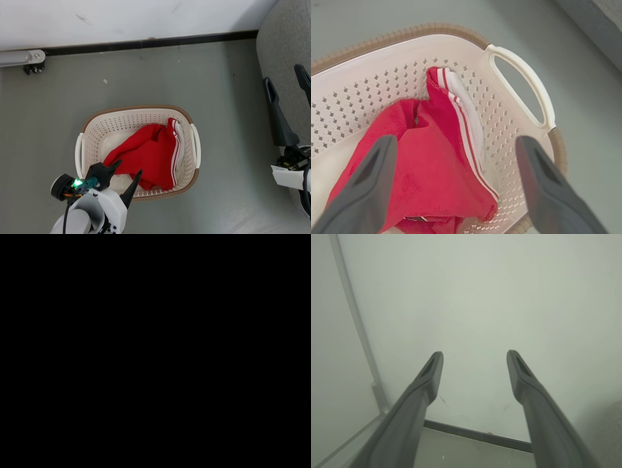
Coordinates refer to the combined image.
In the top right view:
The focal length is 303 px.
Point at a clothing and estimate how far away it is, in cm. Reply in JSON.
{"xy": [430, 169], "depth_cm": 32.9}
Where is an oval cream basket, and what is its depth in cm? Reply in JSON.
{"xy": [327, 64], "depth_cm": 29.5}
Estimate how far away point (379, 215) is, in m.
0.088
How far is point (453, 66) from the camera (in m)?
0.385
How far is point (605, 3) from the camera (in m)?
0.450
